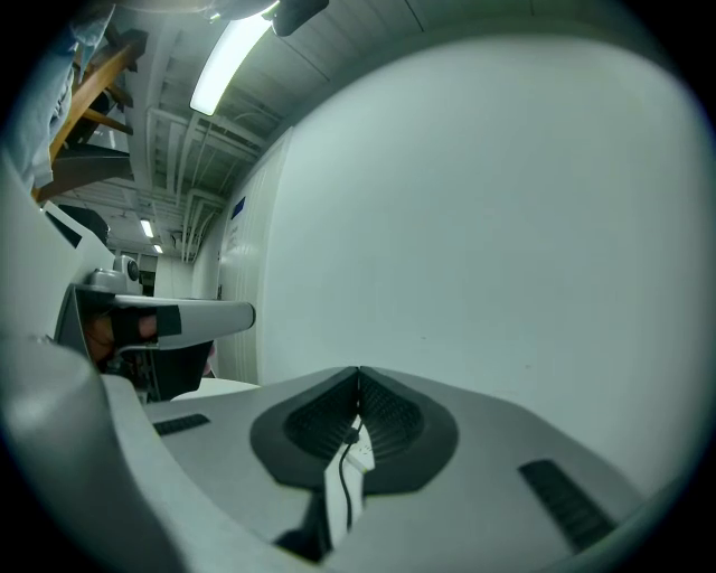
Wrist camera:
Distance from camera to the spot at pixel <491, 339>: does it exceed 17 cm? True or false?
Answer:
True.
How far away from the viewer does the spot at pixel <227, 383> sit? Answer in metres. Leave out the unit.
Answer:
0.43
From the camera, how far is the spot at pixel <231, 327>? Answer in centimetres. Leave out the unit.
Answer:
11
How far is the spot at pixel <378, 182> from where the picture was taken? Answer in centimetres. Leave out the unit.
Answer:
37
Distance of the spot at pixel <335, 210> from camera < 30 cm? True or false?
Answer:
False.
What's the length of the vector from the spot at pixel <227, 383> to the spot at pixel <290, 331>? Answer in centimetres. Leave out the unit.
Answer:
29
